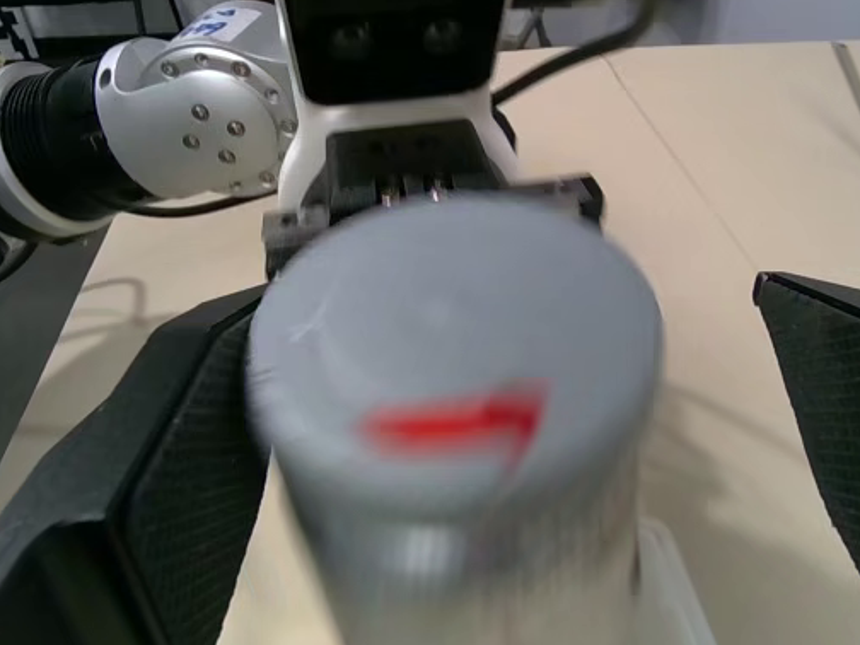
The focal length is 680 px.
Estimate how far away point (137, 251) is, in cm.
40.8
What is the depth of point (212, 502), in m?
0.07
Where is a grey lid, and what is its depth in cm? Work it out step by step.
Position in the image: (427, 309)
Endpoints: (247, 383), (660, 328)
Size in the image = √((660 − 247)² + (383 − 328)²) = 417 px
Physical size ≈ 4.5 cm
Depth = focal length × physical size ÷ size in the image = 680 × 4.5 ÷ 417 = 7.3 cm
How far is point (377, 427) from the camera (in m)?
0.07
